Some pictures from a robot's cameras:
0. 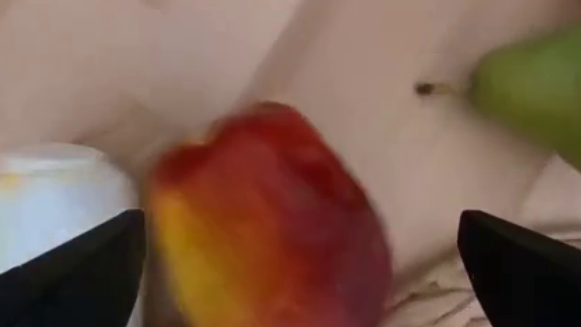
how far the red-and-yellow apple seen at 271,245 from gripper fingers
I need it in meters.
Approx. 0.014 metres
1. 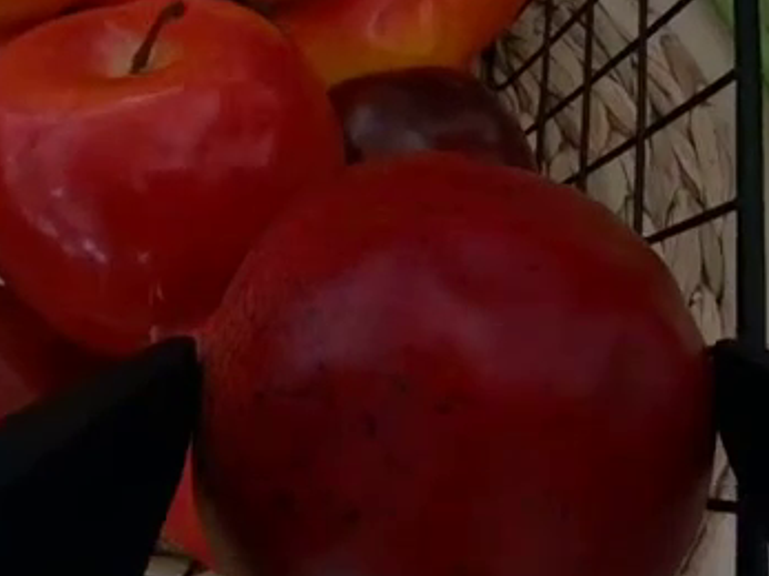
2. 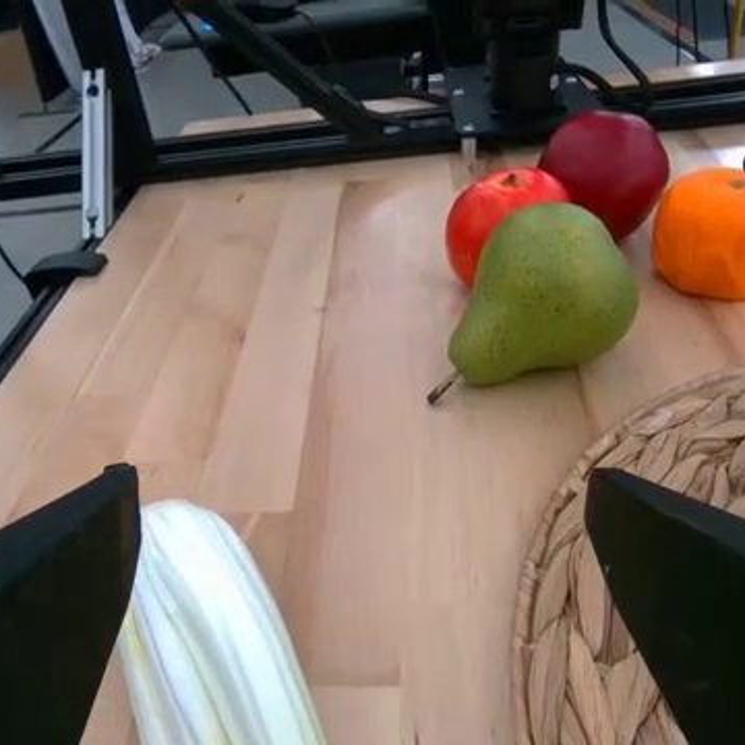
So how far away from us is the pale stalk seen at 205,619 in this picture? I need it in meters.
Approx. 0.207 metres
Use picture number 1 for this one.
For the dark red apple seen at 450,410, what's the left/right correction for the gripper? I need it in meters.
0.004 metres left
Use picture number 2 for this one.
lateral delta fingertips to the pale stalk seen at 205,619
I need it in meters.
0.043 metres left
